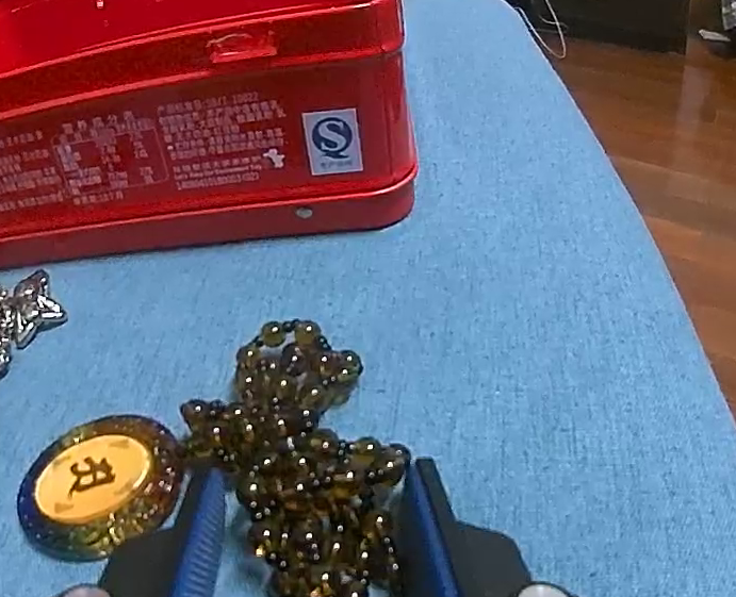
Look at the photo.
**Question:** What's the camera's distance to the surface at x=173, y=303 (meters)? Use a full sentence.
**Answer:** The depth of the surface at x=173, y=303 is 0.182 m.

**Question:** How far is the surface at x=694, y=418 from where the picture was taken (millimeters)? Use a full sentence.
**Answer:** From where the picture was taken, the surface at x=694, y=418 is about 136 mm away.

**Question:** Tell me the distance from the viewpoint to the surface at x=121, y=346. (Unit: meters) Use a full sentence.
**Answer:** Measured from the camera, the surface at x=121, y=346 is 0.170 m away.

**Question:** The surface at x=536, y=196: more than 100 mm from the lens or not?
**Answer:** yes

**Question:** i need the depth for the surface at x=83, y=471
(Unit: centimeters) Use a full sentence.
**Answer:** The surface at x=83, y=471 lies at roughly 12.8 cm from the camera.

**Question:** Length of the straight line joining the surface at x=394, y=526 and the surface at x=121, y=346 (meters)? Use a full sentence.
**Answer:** A string stretched from the surface at x=394, y=526 to the surface at x=121, y=346 would measure 0.095 m.

